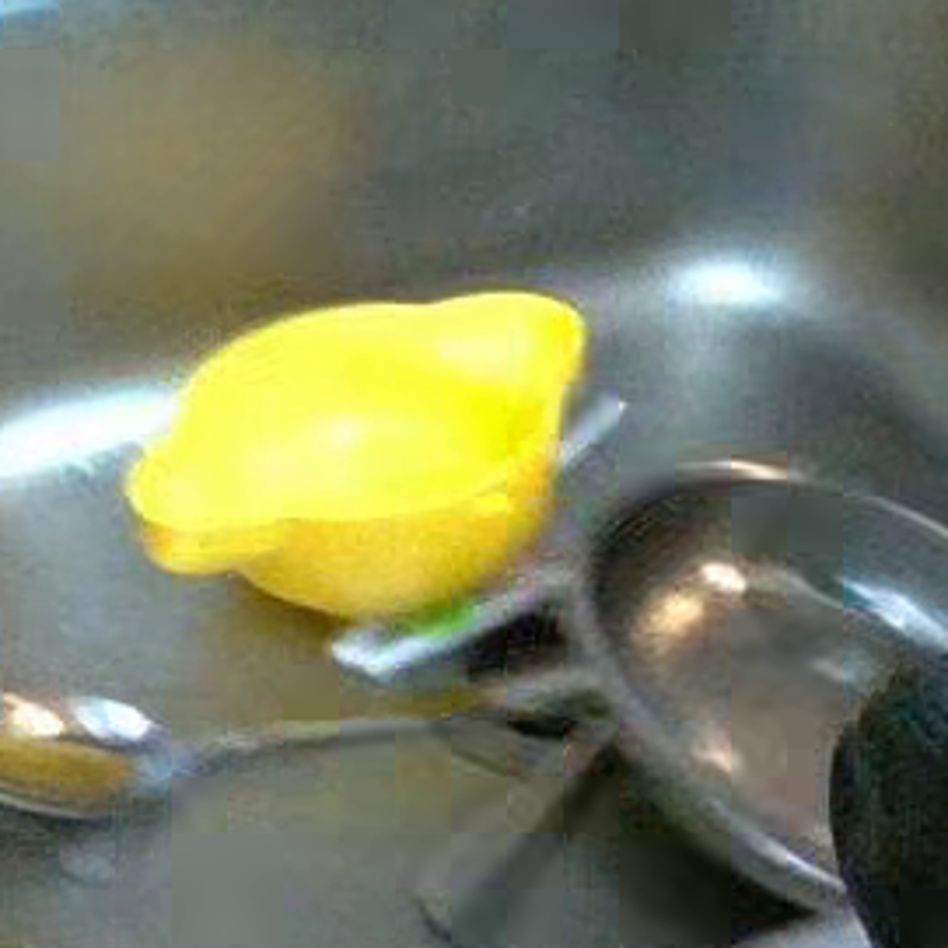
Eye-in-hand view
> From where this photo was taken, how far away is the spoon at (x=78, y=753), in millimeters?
349 mm.
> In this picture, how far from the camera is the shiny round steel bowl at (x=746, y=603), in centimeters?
37.9 cm.
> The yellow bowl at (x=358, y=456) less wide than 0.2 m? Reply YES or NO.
YES.
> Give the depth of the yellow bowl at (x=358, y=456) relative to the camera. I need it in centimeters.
38.2 cm.
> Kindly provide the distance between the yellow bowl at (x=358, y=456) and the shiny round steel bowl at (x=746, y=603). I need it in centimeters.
11.2 cm.
